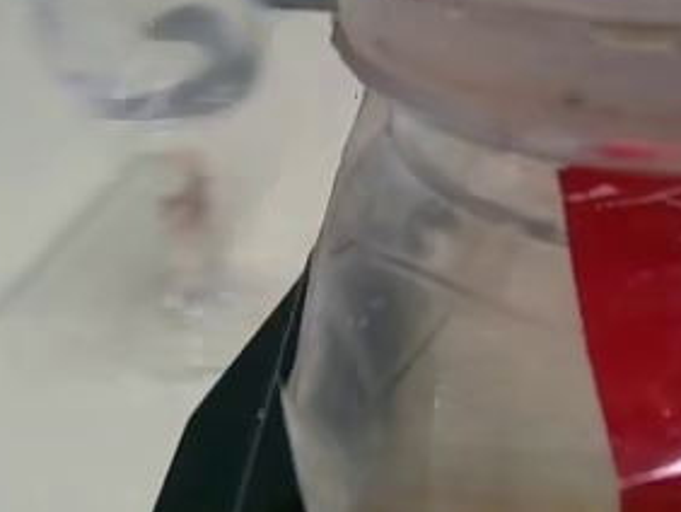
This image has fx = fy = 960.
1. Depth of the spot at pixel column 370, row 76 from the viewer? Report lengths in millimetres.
61
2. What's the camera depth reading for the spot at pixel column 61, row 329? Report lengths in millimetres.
388
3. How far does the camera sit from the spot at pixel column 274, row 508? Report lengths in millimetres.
65
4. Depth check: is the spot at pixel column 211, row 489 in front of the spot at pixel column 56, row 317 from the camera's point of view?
Yes
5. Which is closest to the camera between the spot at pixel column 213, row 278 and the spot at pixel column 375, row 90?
spot at pixel column 375, row 90
